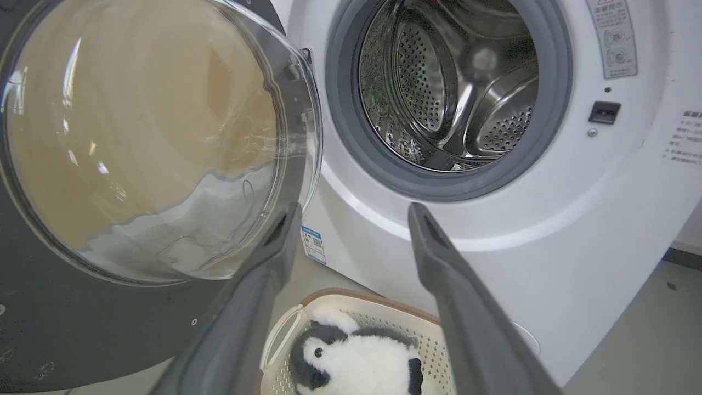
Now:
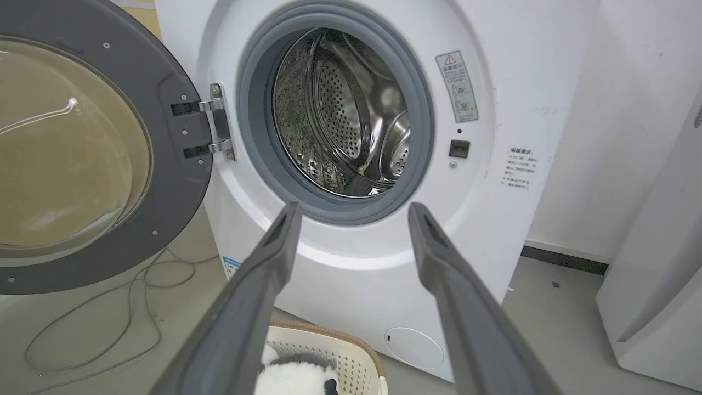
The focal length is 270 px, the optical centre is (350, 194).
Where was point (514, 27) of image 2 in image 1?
out of view
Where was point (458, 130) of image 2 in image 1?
[606, 89]
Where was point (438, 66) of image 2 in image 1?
[588, 6]
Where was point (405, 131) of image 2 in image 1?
[499, 100]
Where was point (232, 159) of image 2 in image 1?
[317, 129]
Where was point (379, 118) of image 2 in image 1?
[469, 85]
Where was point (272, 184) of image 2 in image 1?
[358, 155]
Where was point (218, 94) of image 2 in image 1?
[308, 60]
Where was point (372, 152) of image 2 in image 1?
[455, 125]
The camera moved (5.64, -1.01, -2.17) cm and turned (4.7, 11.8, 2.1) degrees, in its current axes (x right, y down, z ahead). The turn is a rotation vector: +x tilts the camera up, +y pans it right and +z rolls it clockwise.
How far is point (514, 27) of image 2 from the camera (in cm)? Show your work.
Same point in image 1: out of view, so can't triangulate
Depth by eye ≈ 25.0 cm
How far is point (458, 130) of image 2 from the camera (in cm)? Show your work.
Same point in image 1: (606, 89)
Lens distortion: too large to triangulate
Depth by eye ≈ 32.7 cm
